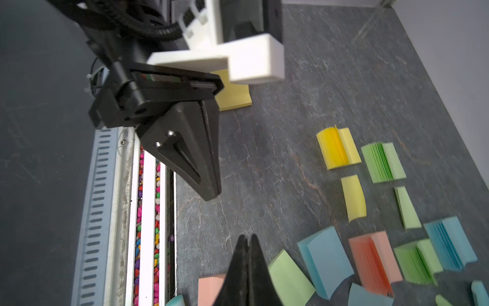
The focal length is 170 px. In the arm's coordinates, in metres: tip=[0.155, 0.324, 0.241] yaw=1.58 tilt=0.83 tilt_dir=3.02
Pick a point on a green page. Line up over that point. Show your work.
Green page: pixel (411, 222)
Going straight down, the gripper lands at: (228, 225)
Error right in the picture ≈ 0.375 m
Error up in the picture ≈ 0.009 m
Picture right, in the arm's axes = (cos(yaw), sin(yaw)) = (cos(1.58), sin(1.58)) = (-0.009, 1.000)
Picture up, in the arm's axes = (-sin(yaw), cos(yaw)) = (-1.000, -0.009)
Move = error right * picture right + error up * picture up = 0.375 * (-0.009, 1.000) + 0.009 * (-1.000, -0.009) = (-0.012, 0.375) m
New position = tip + move = (0.155, 0.324) + (-0.012, 0.375) = (0.143, 0.699) m
Distance to move = sqrt((-0.012)^2 + 0.375^2) = 0.375 m
Lined up before the move (within 0.02 m)? 0.375 >= 0.02, so no
